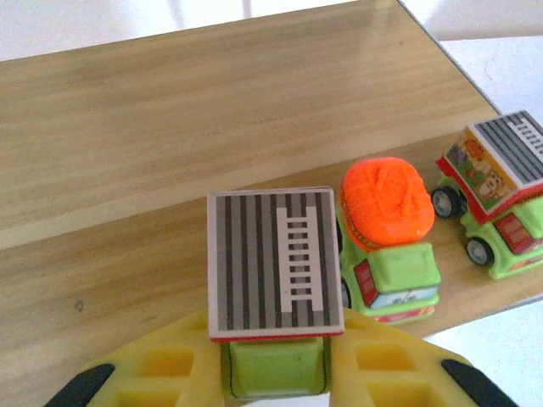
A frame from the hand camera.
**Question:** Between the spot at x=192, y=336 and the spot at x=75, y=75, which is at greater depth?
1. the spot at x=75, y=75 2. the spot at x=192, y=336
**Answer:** 1.

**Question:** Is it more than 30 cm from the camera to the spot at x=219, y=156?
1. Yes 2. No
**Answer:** 2.

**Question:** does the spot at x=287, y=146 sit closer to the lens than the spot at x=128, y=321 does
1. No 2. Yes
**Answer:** 1.

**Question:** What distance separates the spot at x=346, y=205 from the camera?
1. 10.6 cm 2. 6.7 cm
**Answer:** 1.

